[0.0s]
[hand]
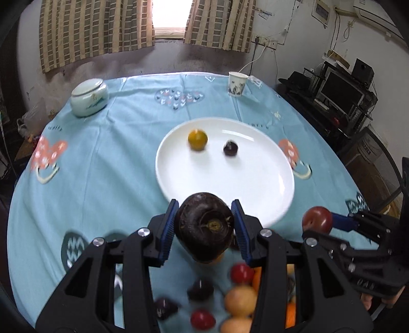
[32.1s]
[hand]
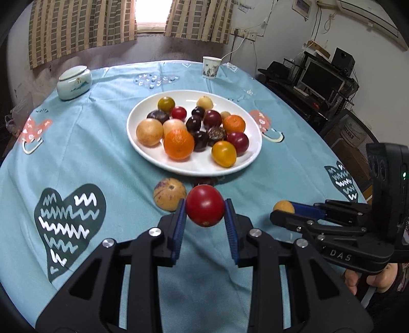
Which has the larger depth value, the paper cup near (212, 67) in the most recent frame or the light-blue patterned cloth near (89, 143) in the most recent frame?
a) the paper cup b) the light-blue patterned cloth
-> a
